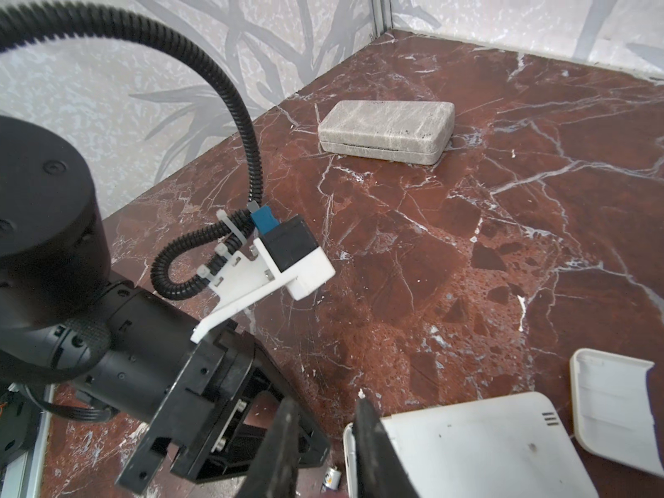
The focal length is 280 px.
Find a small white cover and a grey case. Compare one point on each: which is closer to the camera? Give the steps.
Small white cover: pixel (613, 419), depth ≈ 16.1 cm
Grey case: pixel (392, 130), depth ≈ 32.2 cm
Depths: 16.1 < 32.2
Answer: small white cover
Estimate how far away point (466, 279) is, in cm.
23.6
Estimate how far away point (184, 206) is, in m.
0.441
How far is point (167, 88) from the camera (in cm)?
51.4
